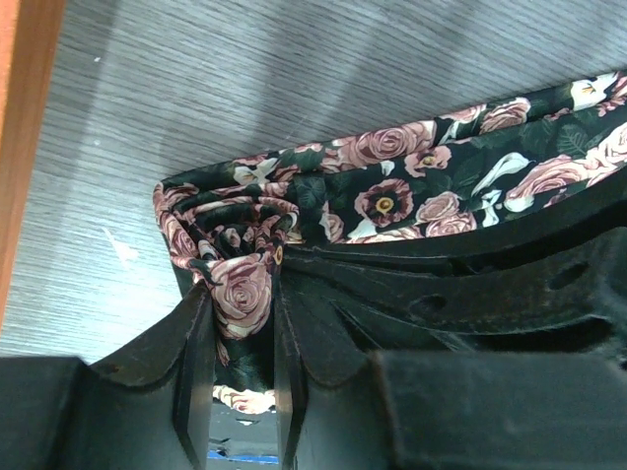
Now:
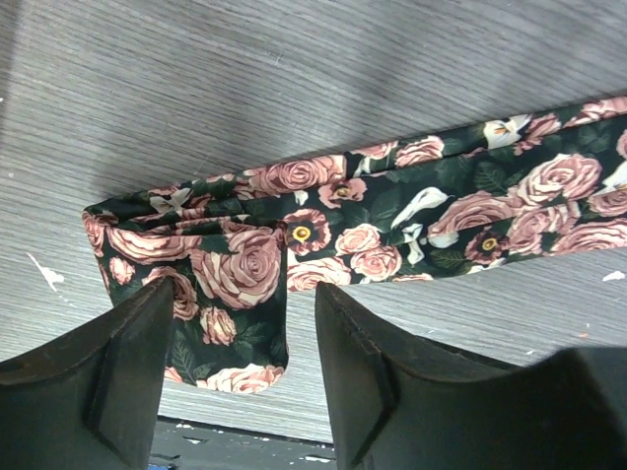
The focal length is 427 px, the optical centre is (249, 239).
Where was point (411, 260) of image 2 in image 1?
[485, 225]
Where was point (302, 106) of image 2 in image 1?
[402, 65]
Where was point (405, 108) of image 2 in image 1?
[502, 66]
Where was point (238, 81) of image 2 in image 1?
[343, 38]
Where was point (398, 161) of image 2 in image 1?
[484, 124]
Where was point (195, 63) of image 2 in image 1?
[303, 19]
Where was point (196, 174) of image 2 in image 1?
[289, 139]
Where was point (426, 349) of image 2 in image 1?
on the gripper
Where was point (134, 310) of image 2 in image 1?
on the gripper
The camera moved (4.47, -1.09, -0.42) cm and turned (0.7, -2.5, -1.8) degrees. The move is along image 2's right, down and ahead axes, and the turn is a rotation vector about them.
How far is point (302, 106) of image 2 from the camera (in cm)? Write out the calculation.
Same point in image 1: (402, 65)
Lens distortion: small
Corrected for the turn = (402, 65) rotated by (-0.7, 2.5, 1.8) degrees = (428, 73)
Shift in x = 428 - 302 = 126 px
Pixels from centre = 428 - 249 = 179 px
Depth = (focal length · move right - pixels from centre · move ahead) / shift = (427 · 4.47 - 179 · (-0.42)) / 126 = (1908.69 - (-75.18)) / 126 = 1983.87 / 126 = 15.7 cm
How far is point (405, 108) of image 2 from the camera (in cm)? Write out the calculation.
Same point in image 1: (502, 66)
Lens distortion: small
Corrected for the turn = (502, 66) rotated by (-0.7, 2.5, 1.8) degrees = (532, 76)
Shift in x = 532 - 405 = 127 px
Pixels from centre = 532 - 249 = 283 px
Depth = (focal length · move right - pixels from centre · move ahead) / shift = (427 · 4.47 - 283 · (-0.42)) / 127 = (1908.69 - (-118.86)) / 127 = 2027.55 / 127 = 16.0 cm
